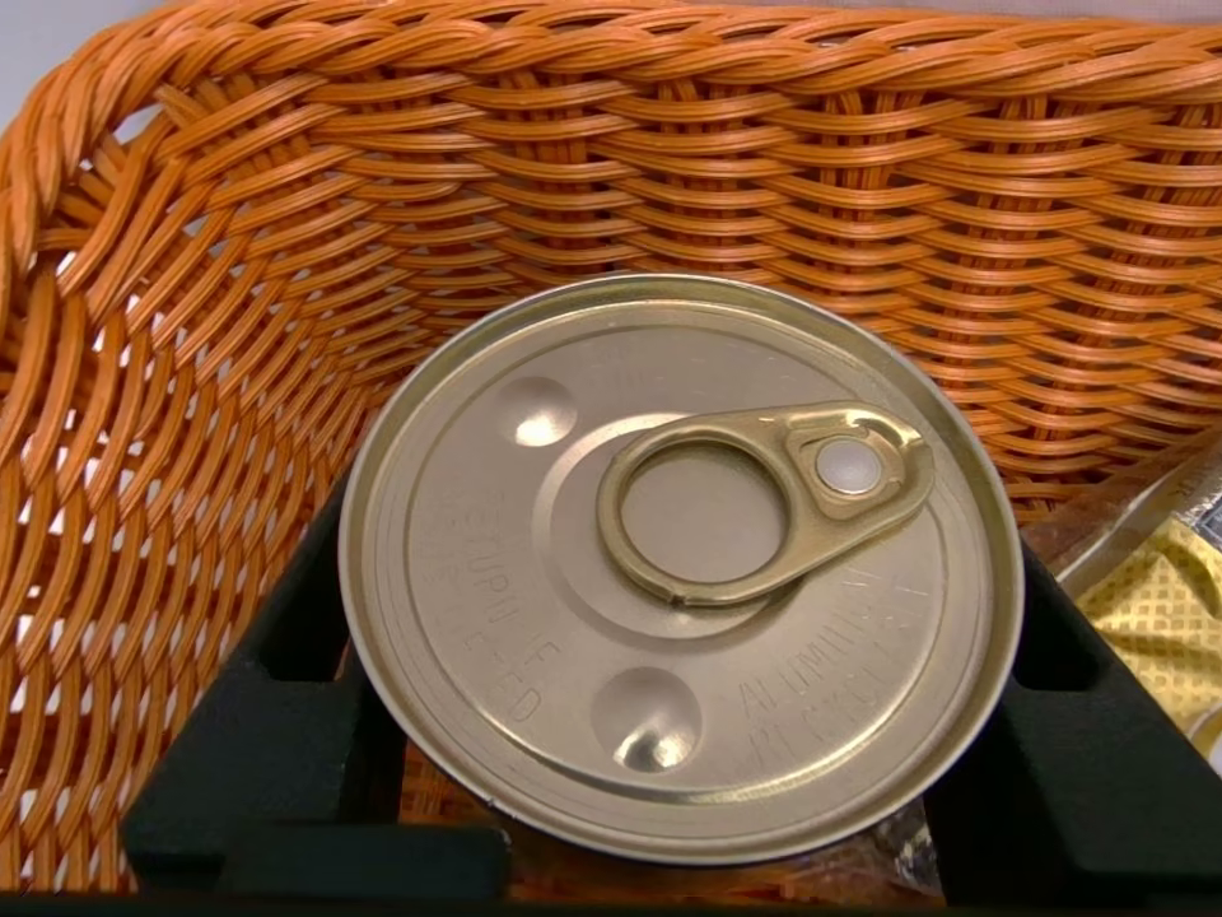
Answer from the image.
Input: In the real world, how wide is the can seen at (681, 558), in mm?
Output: 66 mm or so.
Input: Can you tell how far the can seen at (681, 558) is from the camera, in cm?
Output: 7.8 cm or so.
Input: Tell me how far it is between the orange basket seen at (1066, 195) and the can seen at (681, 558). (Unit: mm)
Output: Just about 108 mm.
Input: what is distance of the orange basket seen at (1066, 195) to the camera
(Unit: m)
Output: Approximately 0.138 m.
